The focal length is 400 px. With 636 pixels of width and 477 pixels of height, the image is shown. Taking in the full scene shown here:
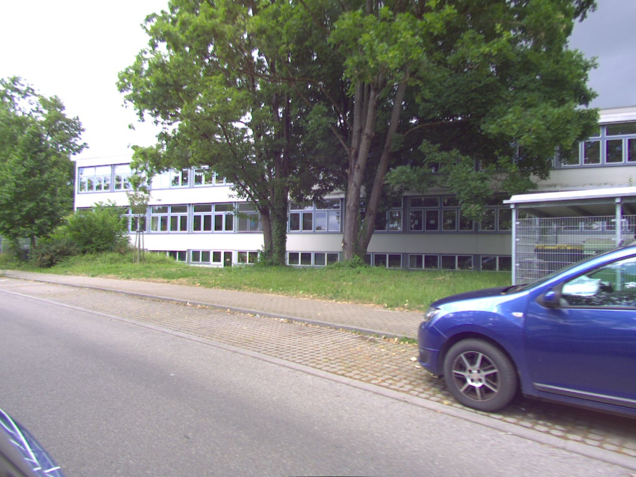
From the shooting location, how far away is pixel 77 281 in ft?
54.7

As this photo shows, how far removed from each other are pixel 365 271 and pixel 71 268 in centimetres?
1669

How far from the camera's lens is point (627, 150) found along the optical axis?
22.2 metres

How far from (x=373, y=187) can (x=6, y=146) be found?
5148cm

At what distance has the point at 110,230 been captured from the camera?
26428 millimetres

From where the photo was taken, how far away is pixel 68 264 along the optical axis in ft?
75.9

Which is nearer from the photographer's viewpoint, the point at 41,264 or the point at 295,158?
the point at 295,158

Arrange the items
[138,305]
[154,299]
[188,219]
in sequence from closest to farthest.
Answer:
[138,305]
[154,299]
[188,219]

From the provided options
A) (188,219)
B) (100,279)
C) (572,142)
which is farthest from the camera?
(188,219)

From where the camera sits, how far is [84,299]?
36.7ft

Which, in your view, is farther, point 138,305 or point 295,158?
point 295,158

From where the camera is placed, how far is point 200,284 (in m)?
13.6

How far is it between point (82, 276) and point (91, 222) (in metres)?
8.22

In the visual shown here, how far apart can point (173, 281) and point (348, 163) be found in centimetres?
964

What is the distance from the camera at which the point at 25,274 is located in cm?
2131

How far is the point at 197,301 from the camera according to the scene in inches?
392

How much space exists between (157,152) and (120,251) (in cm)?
993

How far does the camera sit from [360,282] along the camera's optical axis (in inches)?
503

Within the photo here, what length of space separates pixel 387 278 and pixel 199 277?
23.4 feet

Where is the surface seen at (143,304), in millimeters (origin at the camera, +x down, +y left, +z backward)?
(1613, 4384, -10212)

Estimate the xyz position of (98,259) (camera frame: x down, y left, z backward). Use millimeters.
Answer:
(1219, 12883, -23872)

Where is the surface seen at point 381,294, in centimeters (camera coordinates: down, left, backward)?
(141, -165, -1022)

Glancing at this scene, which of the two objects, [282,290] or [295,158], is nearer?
[282,290]
